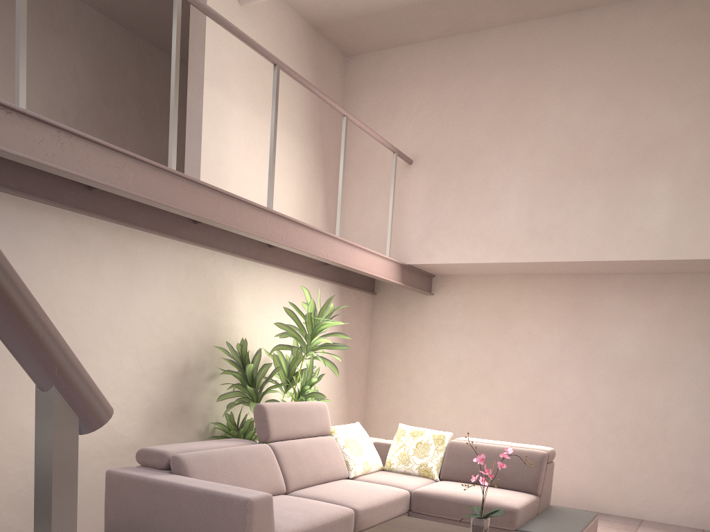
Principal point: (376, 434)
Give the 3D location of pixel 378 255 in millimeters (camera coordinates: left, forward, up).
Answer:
(-17, 5561, 1581)

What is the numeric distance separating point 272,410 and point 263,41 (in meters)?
3.22

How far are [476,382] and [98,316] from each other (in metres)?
3.77

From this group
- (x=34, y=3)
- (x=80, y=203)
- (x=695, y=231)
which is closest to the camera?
(x=80, y=203)

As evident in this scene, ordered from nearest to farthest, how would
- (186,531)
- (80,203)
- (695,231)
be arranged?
(186,531), (80,203), (695,231)

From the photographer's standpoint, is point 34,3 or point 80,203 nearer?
point 80,203

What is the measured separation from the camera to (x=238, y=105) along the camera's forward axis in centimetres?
498

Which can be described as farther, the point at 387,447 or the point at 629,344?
the point at 629,344

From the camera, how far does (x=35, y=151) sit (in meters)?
2.79

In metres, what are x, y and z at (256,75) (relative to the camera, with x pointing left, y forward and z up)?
(0.98, 5.12, 2.93)

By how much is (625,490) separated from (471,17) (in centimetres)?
440

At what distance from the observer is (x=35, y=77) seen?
17.3 feet

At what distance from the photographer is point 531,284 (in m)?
6.17

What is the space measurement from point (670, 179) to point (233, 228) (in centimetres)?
343

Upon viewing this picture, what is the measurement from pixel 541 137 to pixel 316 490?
3.64 metres

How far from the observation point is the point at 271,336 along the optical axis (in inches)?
217

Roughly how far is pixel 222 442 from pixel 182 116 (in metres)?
4.55

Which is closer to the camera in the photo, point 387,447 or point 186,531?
point 186,531

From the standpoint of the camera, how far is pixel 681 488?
5.65 m

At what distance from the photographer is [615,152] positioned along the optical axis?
5.11 m

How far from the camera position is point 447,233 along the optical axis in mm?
5832

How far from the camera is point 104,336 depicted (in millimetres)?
4029

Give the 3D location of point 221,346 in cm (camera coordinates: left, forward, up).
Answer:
(123, 498, 69)
